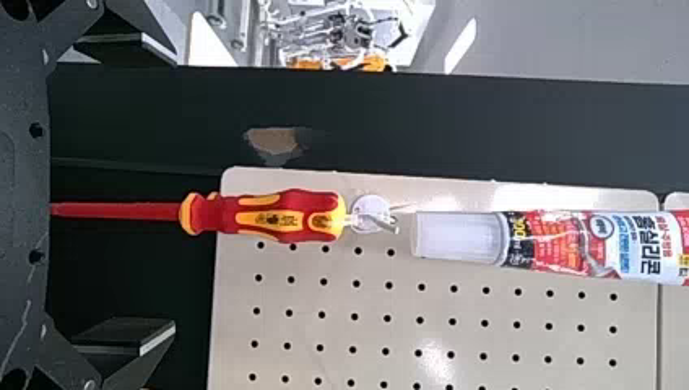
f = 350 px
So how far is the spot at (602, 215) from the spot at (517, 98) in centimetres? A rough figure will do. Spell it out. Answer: Sixteen centimetres.
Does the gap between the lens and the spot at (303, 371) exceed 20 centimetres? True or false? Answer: True.
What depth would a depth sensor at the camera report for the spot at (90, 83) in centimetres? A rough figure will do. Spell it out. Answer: Thirty-five centimetres.
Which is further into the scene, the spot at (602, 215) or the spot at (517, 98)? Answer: The spot at (517, 98).
